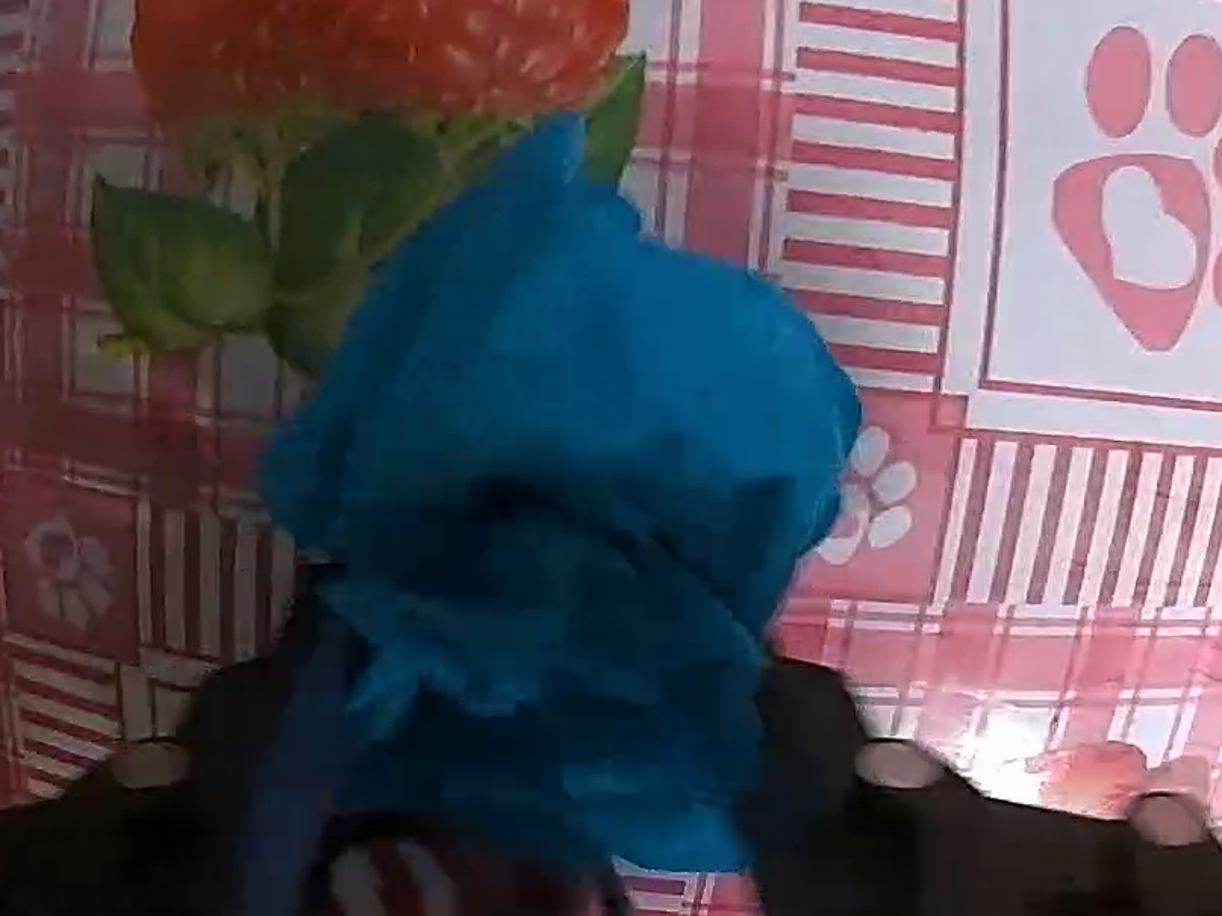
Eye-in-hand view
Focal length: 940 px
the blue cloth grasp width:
6.3 centimeters
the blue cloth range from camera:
9.9 centimeters
